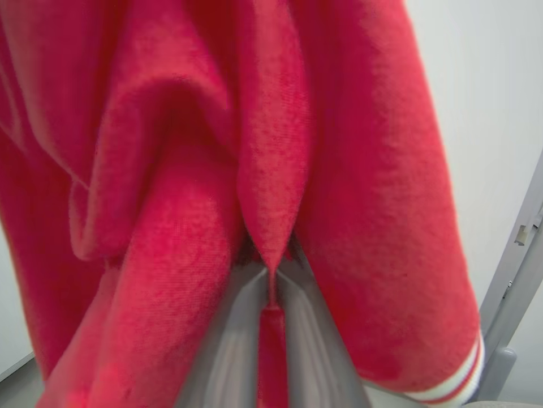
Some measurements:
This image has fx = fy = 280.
(1) Could you check if the point at x=528, y=194 is closer to the camera than 20 cm? (Y/N)
Solution: N
(2) From the camera, how far is the point at x=512, y=285 (cm)?
Solution: 53.8 cm
(3) What's nearer the camera in this picture, the point at x=496, y=238 or the point at x=485, y=34?
Solution: the point at x=485, y=34
(4) What distance separates the point at x=436, y=84 from the camera (cm)?
Solution: 48.0 cm
(5) At what distance from the camera does the point at x=2, y=273 appear (cm)?
Solution: 53.2 cm
(6) If I'm looking through this camera, how far away is the point at x=492, y=367 (cm)?
Solution: 58.1 cm
(7) Estimate the distance that separates the point at x=492, y=367 and the point at x=2, y=273. Answer in cm.
Solution: 104.6 cm
